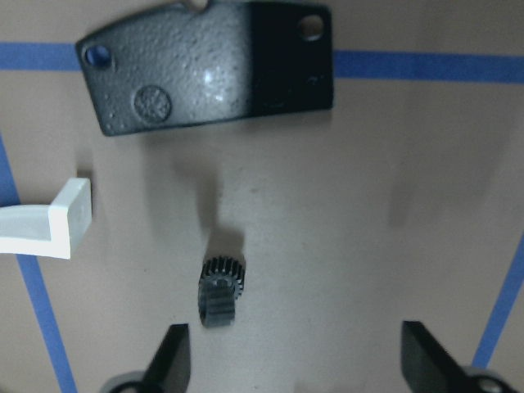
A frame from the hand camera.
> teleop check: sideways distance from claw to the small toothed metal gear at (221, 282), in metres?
left by 0.033
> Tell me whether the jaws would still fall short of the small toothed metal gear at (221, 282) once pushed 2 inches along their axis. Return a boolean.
False
